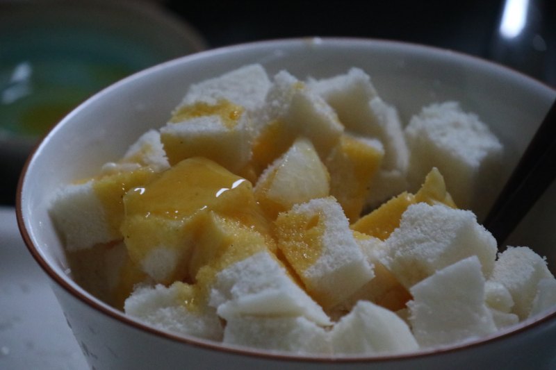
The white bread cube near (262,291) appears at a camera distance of 21 centimetres.
